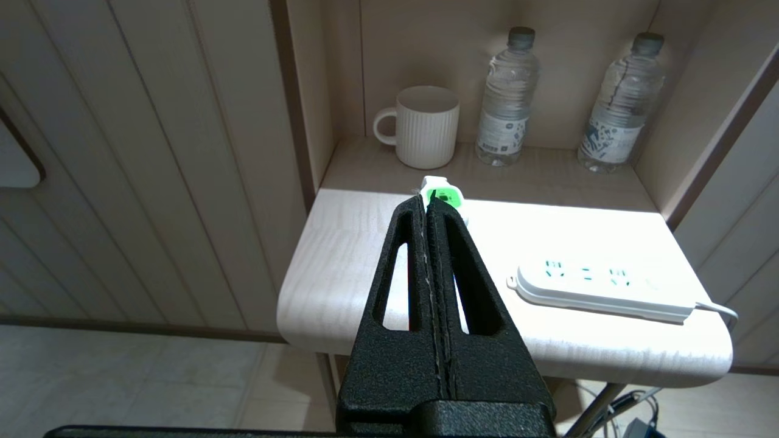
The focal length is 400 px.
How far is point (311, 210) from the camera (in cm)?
52.6
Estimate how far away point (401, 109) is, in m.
0.542
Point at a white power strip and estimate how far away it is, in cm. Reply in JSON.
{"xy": [604, 286], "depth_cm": 39.9}
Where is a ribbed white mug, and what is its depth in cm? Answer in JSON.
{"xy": [426, 111], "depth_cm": 56.2}
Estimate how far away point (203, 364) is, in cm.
111.4
